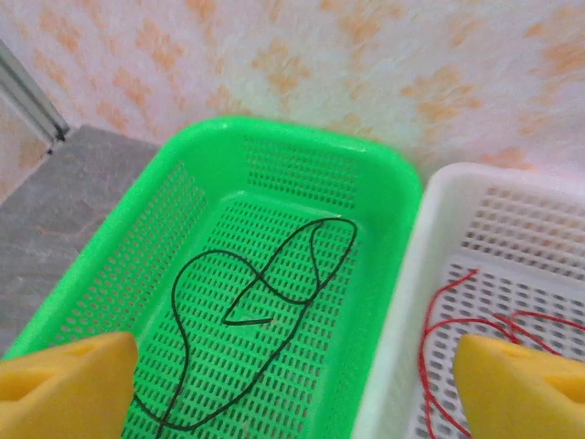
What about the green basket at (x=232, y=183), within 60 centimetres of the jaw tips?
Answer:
Yes.
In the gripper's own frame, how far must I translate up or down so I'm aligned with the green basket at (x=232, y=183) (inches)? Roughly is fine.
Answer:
The TCP, moving up or down in the end effector's frame to center on the green basket at (x=232, y=183), needs to go 3 inches down.
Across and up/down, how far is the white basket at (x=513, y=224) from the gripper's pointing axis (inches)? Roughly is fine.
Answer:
To line the gripper up with the white basket at (x=513, y=224) in its own frame, it should move 8 inches right and 3 inches down.
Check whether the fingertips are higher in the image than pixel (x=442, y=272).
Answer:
No.
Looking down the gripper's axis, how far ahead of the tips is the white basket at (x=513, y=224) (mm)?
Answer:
The forward offset of the white basket at (x=513, y=224) from the gripper's fingertips along the gripper's pointing direction is 225 millimetres.
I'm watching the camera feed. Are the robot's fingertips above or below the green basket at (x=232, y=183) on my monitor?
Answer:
The robot's fingertips appear below the green basket at (x=232, y=183) in the 2D image.
